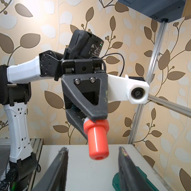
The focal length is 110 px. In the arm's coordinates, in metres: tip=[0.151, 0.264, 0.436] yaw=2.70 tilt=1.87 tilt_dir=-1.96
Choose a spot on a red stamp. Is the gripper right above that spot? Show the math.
Red stamp: pixel (97, 140)
Where the gripper would land: (93, 154)
Offset right in the picture ~ 0.000 m
Offset up in the picture ~ 0.001 m
Picture right, in the arm's axes = (cos(yaw), sin(yaw)) = (cos(2.70), sin(2.70)) = (-0.904, 0.427)
Picture up, in the arm's axes = (-sin(yaw), cos(yaw)) = (-0.427, -0.904)
Move = offset right * picture right + offset up * picture up = 0.000 * (-0.904, 0.427) + 0.001 * (-0.427, -0.904) = (0.000, -0.001) m
Goal = tip + move = (0.151, 0.264) + (0.000, -0.001) = (0.151, 0.263) m
Distance to move = sqrt(0.000**2 + (-0.001)**2) = 0.001 m
Lined up (within 0.02 m)? 0.001 < 0.02, so yes
